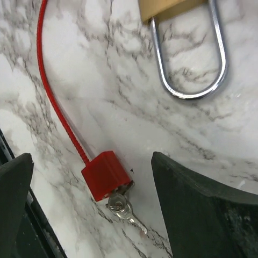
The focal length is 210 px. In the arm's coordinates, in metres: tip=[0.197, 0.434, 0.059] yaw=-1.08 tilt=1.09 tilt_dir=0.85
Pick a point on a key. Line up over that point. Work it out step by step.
Key: pixel (124, 208)
Spot straight below the gripper: (113, 157)
Gap right in the image ≈ 0.004 m
Gap up in the image ≈ -0.043 m
Image right, in the arm's axes = (cos(yaw), sin(yaw)) = (cos(-1.08), sin(-1.08)) = (0.471, -0.882)
Image up, in the arm's axes = (-sin(yaw), cos(yaw)) = (0.882, 0.471)
Move = gap right × image right + gap up × image up = 0.004 × (0.471, -0.882) + (-0.043) × (0.882, 0.471) = (-0.036, -0.024) m
Goal = tip + move = (0.197, 0.434) + (-0.036, -0.024) = (0.161, 0.410) m
Length of the move = √((-0.036)² + (-0.024)²) = 0.043 m
Lined up to begin with (within 0.02 m)? 0.043 ≥ 0.02, so no
